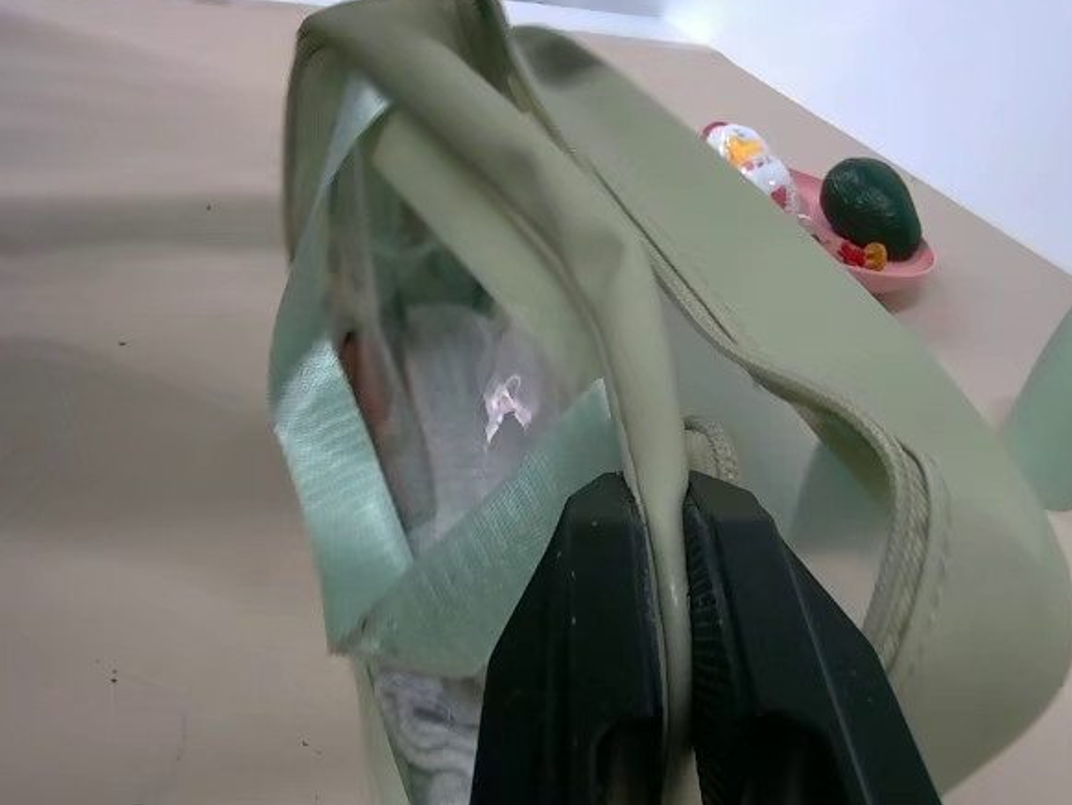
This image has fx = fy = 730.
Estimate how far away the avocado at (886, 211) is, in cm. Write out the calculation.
Physical size ≈ 8.0 cm
Endpoints: (823, 180), (921, 229)
Apparent size = √((921 − 823)² + (229 − 180)²) = 110 px
Distance = focal length × physical size / apparent size = 730 × 8.0 / 110 = 53.1 cm
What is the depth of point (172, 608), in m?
0.221
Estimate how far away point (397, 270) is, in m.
0.185
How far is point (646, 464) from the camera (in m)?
0.090
